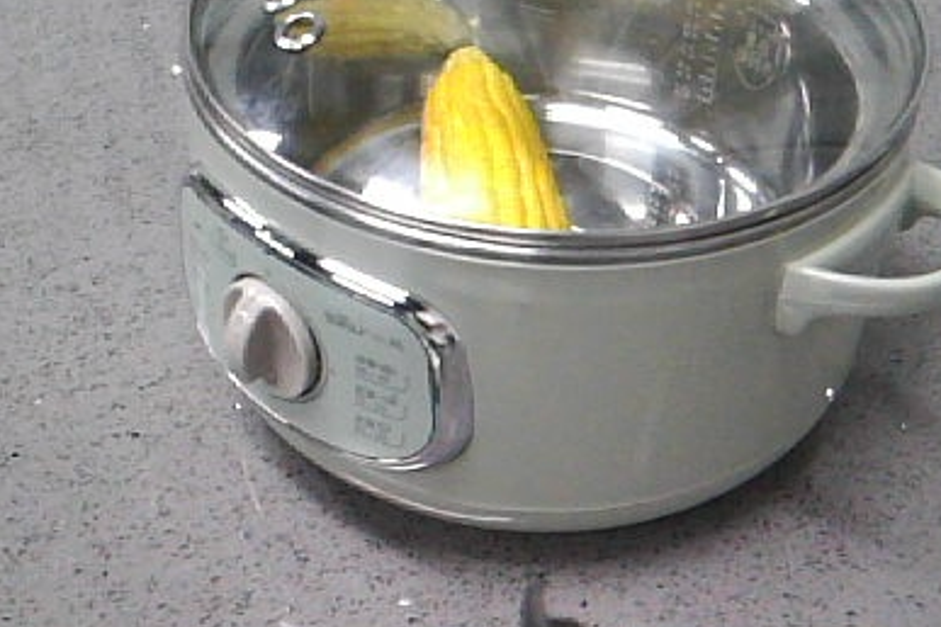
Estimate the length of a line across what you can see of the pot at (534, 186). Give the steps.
True size ≈ 23.4 cm
Endpoints: (188, 273), (917, 91)
Size in the image = √((917 - 188)² + (273 - 91)²) = 751 px
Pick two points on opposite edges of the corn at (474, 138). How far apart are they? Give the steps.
True size ≈ 4.3 cm
Endpoints: (424, 138), (541, 138)
Size in the image = 541 - 424 = 117 px
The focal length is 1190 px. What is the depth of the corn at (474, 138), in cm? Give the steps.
Distance = focal length × true size / size in the image = 1190 × 4.3 / 117 = 43.7 cm
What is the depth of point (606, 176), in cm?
48.1
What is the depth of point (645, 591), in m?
0.405
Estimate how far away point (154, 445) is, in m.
0.445
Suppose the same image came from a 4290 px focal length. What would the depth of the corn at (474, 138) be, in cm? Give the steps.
Distance = focal length × true size / size in the image = 4290 × 4.3 / 117 = 157.7 cm
